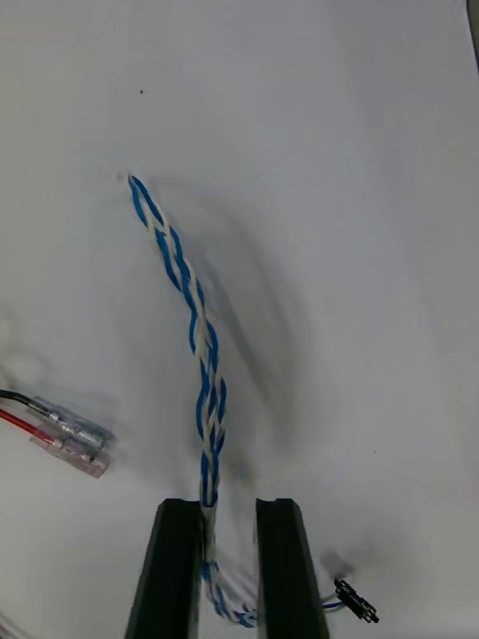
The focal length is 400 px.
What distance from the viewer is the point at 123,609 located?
0.442 feet

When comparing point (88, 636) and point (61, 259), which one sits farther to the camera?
point (88, 636)

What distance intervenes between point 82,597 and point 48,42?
0.16 m

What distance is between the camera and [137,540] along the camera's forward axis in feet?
0.41

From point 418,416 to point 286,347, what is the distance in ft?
0.14

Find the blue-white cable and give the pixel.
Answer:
(199, 330)

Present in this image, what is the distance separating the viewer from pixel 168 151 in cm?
8.4

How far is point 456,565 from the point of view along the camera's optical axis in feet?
0.42

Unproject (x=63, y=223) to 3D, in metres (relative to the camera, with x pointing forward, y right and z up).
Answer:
(0.089, -0.038, 0.022)

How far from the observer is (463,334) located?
0.10 m

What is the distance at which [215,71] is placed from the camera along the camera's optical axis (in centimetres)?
7.8

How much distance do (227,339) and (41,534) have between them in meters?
0.09

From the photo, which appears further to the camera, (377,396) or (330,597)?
(330,597)

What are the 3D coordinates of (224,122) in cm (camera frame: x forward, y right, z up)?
(8.2, -0.1, 4.1)

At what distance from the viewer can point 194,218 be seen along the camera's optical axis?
89 millimetres

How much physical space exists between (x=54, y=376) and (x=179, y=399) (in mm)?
33

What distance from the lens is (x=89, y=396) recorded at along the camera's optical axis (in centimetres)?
10.5

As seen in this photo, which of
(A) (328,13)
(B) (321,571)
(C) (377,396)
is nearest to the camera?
(A) (328,13)
